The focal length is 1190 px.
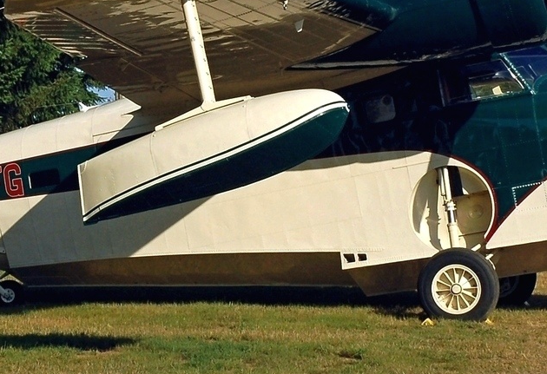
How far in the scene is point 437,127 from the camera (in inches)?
477

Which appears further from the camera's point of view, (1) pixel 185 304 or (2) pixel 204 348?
(1) pixel 185 304

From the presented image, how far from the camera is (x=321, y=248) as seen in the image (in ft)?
40.9

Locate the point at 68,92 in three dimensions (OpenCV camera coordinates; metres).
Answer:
(-5.09, -2.35, 29.39)

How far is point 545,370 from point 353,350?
1685 millimetres

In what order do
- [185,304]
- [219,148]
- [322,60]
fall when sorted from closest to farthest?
[219,148] → [322,60] → [185,304]

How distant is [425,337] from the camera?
10934mm

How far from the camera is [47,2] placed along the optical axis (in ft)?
32.1

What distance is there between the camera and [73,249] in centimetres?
1340

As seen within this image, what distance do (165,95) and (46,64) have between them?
16789 mm

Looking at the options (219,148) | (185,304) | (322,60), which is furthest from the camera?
(185,304)

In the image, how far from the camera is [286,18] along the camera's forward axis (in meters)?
10.9

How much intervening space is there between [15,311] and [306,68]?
4.58 m

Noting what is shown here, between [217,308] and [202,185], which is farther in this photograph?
[217,308]

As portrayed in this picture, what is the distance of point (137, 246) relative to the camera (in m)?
13.2

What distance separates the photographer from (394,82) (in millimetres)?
12239

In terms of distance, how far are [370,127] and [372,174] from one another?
49 cm

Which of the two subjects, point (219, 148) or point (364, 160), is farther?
point (364, 160)

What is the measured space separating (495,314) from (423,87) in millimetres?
2470

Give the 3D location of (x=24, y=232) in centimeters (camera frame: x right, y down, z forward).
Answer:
(-283, 51, 1351)

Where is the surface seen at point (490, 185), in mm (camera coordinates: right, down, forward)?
(2154, -20, 11970)

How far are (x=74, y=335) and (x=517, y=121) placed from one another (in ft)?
16.0

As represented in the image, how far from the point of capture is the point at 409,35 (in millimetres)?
10930
